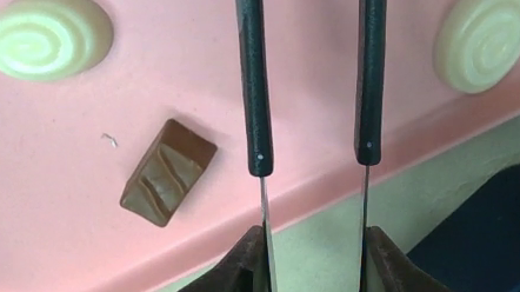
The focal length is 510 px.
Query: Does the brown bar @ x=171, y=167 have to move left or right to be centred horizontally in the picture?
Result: right
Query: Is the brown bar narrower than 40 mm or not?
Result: yes
